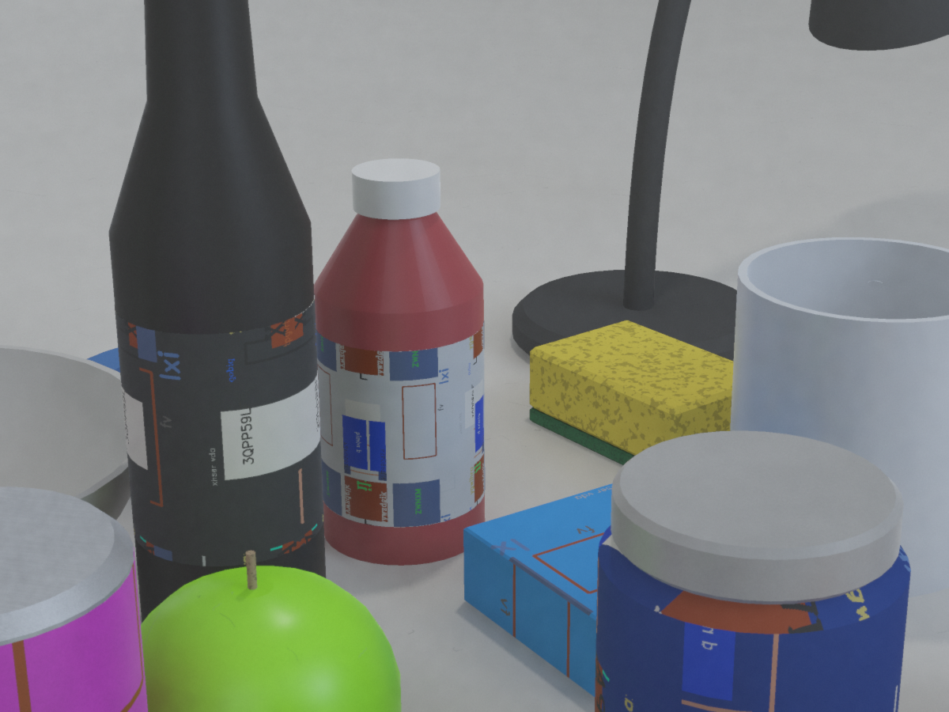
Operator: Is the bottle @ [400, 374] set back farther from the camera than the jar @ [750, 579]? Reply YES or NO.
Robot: YES
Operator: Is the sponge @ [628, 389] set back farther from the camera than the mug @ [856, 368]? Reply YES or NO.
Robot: YES
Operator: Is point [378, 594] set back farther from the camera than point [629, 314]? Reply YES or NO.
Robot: NO
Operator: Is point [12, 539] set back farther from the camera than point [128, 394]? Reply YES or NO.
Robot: NO
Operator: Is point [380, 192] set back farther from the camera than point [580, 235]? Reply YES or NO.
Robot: NO
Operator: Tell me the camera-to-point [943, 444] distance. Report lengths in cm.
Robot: It's about 57.9 centimeters away.
